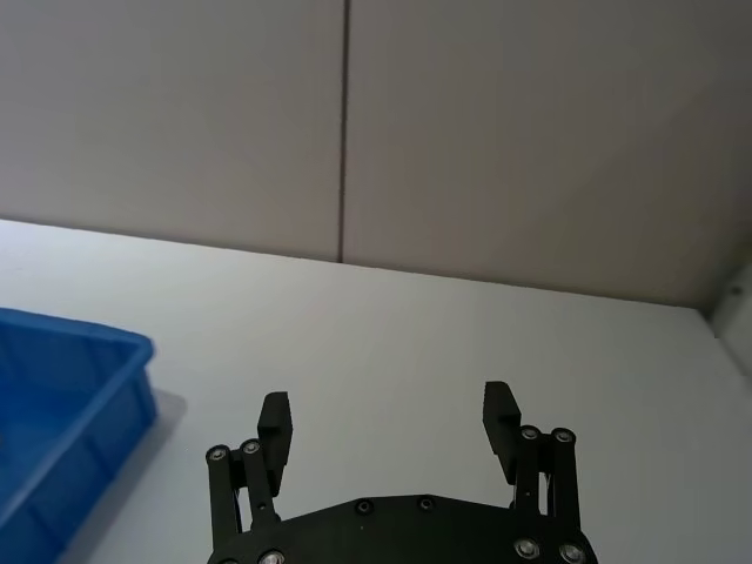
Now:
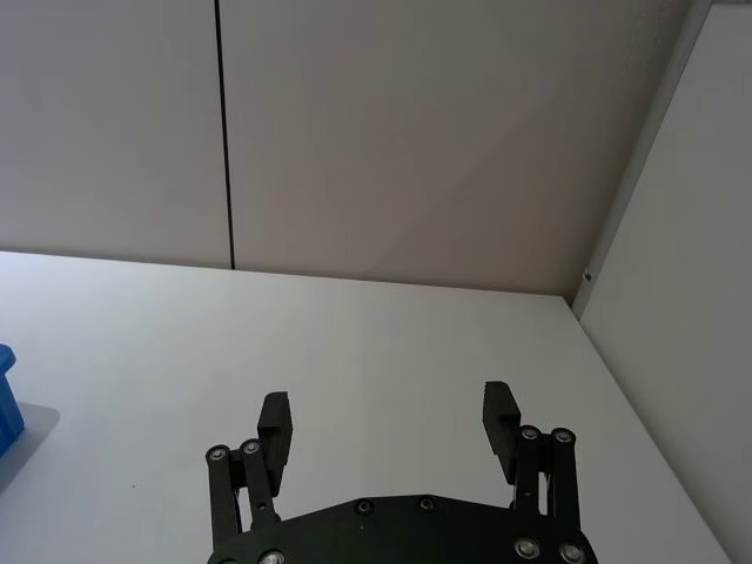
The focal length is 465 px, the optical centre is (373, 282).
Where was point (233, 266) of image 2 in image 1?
[340, 259]
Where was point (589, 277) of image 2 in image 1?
[738, 292]
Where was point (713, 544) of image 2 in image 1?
out of view
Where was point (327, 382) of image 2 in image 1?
[441, 389]
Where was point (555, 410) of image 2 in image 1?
[697, 442]
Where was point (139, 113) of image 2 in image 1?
[259, 105]
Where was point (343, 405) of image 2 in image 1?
[459, 416]
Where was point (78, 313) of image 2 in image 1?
[197, 301]
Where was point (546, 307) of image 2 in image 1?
[676, 319]
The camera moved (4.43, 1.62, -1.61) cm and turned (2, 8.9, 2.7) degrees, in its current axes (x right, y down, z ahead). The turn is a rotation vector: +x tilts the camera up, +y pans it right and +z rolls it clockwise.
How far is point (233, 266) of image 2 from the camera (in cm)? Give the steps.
In image 1: (340, 259)
Lens distortion: small
With the camera's turn undone = (340, 259) rotated by (-2, -8.9, -2.7) degrees = (265, 278)
Shift in x = 265 - 233 = 32 px
Pixels from centre = 265 - 373 = -108 px
Depth = (focal length × move right - pixels from centre × move ahead) / shift = (465 × 4.43 - (-108) × (-1.61)) / 32 = (2059.95 - 173.88) / 32 = 1886.07 / 32 = 58.9 cm
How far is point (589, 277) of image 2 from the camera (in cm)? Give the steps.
In image 1: (738, 292)
Lens distortion: small
With the camera's turn undone = (738, 292) rotated by (-2, -8.9, -2.7) degrees = (634, 293)
Shift in x = 634 - 589 = 45 px
Pixels from centre = 634 - 373 = 261 px
Depth = (focal length × move right - pixels from centre × move ahead) / shift = (465 × 4.43 - 261 × (-1.61)) / 45 = (2059.95 - (-420.21)) / 45 = 2480.16 / 45 = 55.1 cm
